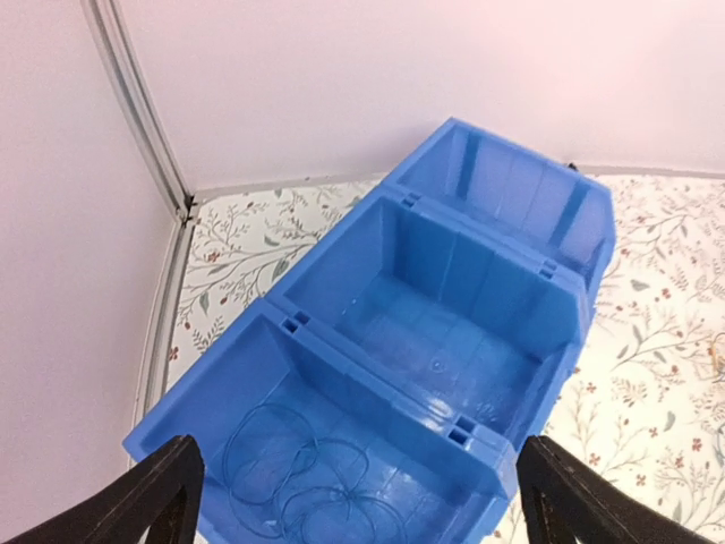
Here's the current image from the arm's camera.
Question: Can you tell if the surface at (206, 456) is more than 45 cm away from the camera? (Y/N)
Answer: N

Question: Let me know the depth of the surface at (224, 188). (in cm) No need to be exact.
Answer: 55 cm

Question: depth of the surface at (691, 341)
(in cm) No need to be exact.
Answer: 35 cm

